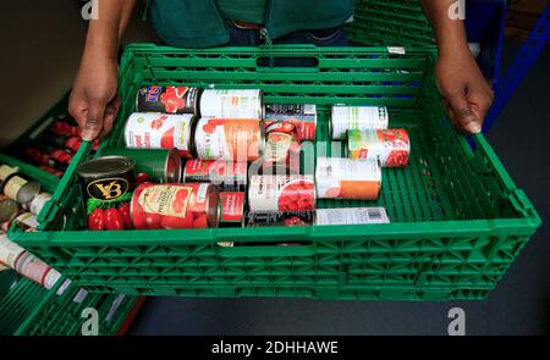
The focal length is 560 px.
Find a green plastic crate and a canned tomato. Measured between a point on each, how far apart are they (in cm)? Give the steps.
Green plastic crate: at (356, 264), depth ≈ 62.6 cm
Canned tomato: at (175, 206), depth ≈ 67.0 cm
Difference across the image ≈ 22.1 cm
Depth difference = 67.0 - 62.6 = 4.4 cm
Straight-line distance = √(difference across the image² + depth difference²) = √(22.1² + 4.4²) = 22.5 cm
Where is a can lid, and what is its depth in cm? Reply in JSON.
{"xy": [105, 166], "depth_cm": 70.2}
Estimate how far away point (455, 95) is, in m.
0.718
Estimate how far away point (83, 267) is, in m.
0.643
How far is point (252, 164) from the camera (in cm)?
80.5
